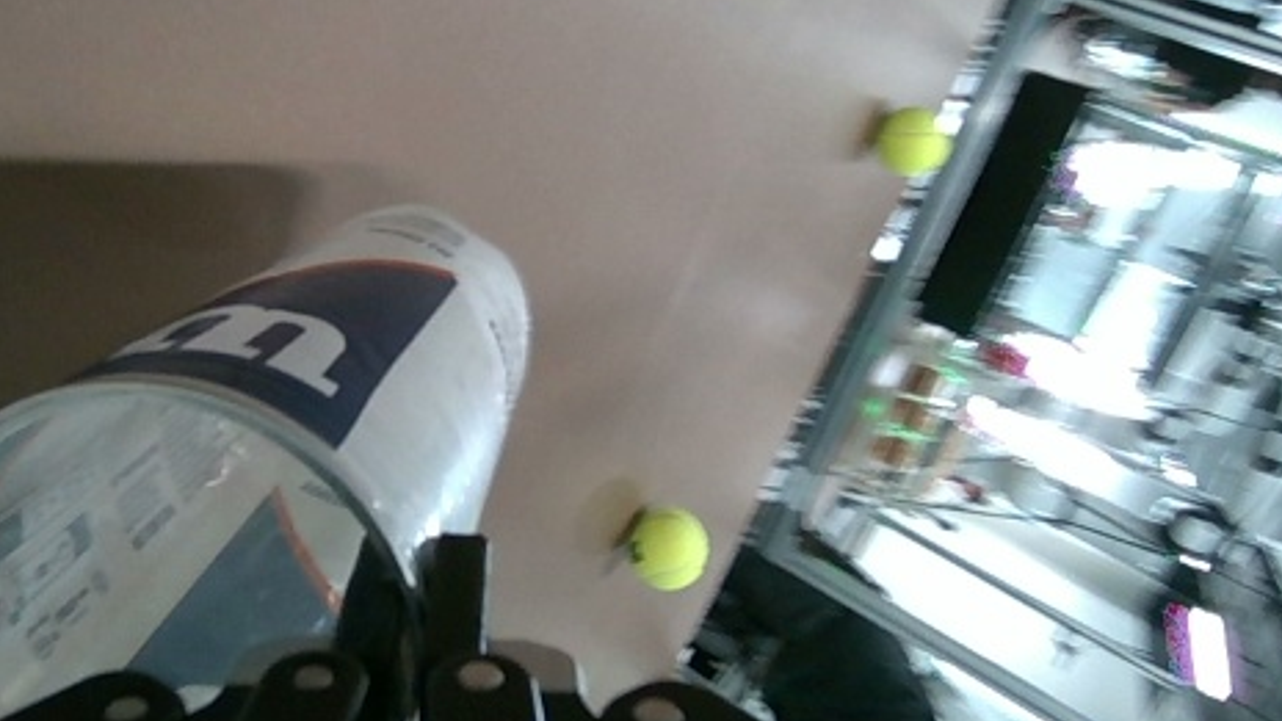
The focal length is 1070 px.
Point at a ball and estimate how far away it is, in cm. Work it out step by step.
Position in the image: (667, 540)
Opposite edges: (628, 549), (708, 549)
Size in the image = 708 − 628 = 80 px
Physical size ≈ 6.7 cm
Distance = focal length × physical size / size in the image = 1070 × 6.7 / 80 = 89.6 cm
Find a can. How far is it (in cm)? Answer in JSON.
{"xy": [164, 512], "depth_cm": 20.1}
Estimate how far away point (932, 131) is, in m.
1.031
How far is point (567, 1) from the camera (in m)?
0.426
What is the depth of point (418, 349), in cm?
18.6
